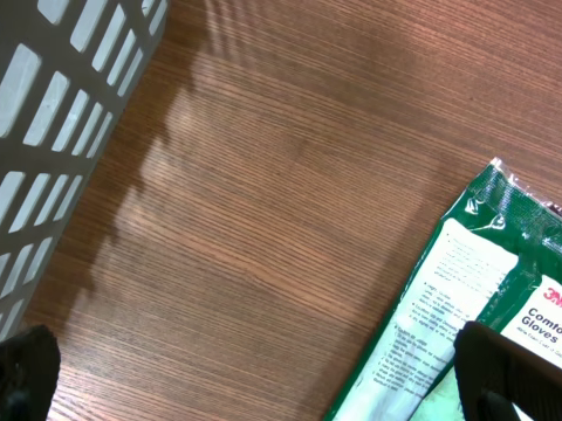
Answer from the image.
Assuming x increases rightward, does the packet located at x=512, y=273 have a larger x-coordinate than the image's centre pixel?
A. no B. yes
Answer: B
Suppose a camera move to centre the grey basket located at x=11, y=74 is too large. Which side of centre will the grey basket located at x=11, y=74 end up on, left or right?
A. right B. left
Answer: A
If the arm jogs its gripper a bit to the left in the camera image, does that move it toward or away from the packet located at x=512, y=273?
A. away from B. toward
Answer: A
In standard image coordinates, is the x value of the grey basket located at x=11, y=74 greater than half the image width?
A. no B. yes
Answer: A
